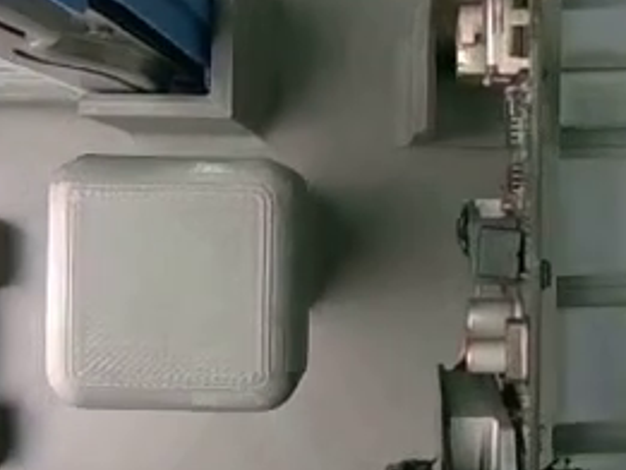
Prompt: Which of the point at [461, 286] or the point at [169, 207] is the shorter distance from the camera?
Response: the point at [169, 207]

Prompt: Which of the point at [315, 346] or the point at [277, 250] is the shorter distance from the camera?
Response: the point at [277, 250]

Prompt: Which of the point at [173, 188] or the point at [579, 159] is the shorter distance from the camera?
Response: the point at [173, 188]

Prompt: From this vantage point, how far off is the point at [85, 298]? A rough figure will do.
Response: 11 centimeters

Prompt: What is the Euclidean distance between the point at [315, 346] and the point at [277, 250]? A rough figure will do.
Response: 14 centimeters

